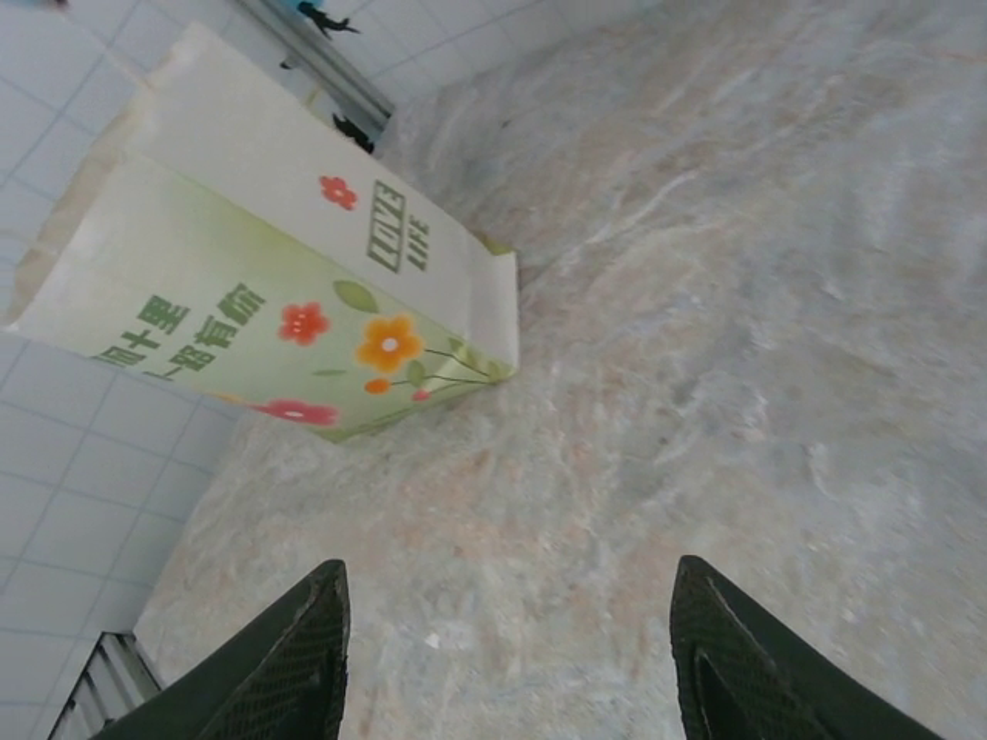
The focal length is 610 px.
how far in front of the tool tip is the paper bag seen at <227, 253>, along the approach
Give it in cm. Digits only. 23.2
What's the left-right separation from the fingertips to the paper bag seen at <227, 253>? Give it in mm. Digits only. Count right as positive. -145
